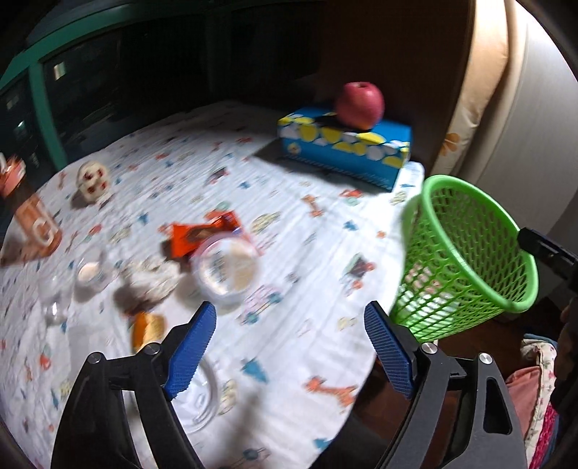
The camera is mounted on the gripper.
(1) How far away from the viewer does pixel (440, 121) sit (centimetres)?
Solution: Maybe 31.6 centimetres.
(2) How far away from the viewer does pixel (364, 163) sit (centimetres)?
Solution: Maybe 33.2 centimetres.
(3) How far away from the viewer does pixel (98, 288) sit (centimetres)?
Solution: Maybe 21.7 centimetres.
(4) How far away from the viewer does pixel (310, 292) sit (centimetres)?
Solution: Maybe 23.2 centimetres.
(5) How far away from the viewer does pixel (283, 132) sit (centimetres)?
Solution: Maybe 35.8 centimetres.
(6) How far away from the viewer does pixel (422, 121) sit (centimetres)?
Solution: Maybe 34.2 centimetres.
